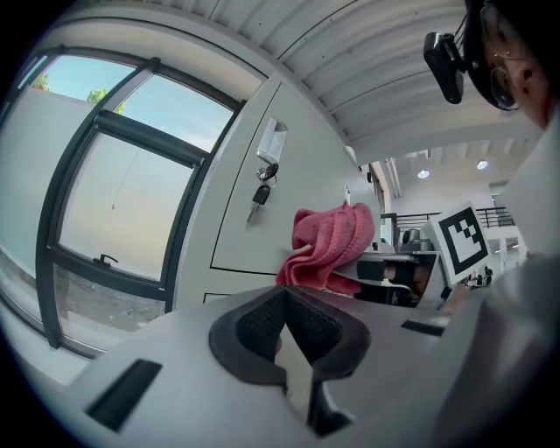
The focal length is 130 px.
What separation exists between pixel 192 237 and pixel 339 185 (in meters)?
0.374

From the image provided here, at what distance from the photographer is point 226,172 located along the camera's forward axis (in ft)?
0.519

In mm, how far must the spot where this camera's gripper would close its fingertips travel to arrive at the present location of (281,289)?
14

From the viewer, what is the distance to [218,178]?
0.151m

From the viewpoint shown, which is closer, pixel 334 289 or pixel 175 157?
pixel 334 289

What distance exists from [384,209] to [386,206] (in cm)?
14.7

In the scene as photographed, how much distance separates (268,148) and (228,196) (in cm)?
11.0

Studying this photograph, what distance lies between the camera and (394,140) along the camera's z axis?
1.035 metres

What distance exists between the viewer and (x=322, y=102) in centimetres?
105.9

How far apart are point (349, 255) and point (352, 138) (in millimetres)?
1858

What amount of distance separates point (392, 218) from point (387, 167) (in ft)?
8.143

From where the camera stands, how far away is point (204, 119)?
0.764 meters

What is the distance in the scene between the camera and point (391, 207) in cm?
492.3

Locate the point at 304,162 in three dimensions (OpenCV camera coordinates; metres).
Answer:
(0.049, -0.127, 0.262)

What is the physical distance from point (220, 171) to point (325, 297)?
0.175 m

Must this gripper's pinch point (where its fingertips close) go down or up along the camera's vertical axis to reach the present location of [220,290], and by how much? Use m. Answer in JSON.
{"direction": "down", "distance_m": 0.030}

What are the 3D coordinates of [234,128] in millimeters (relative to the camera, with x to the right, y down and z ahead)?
(-69, -140, 166)

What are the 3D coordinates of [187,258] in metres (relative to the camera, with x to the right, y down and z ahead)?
(-0.103, 0.040, 0.124)

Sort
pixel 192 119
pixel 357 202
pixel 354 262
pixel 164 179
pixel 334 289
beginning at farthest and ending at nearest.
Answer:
1. pixel 192 119
2. pixel 164 179
3. pixel 357 202
4. pixel 334 289
5. pixel 354 262

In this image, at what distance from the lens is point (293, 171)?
23.8 centimetres

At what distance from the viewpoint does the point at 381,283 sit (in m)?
0.108

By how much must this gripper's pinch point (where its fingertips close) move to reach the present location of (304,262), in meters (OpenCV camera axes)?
(0.014, -0.016, 0.010)

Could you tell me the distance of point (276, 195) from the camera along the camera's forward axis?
209mm

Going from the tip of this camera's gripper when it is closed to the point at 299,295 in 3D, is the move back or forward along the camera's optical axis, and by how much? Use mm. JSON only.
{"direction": "back", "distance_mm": 20}

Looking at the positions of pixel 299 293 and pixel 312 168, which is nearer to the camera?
pixel 299 293

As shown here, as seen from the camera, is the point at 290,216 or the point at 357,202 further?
the point at 357,202

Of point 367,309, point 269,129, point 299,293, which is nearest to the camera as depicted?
point 367,309
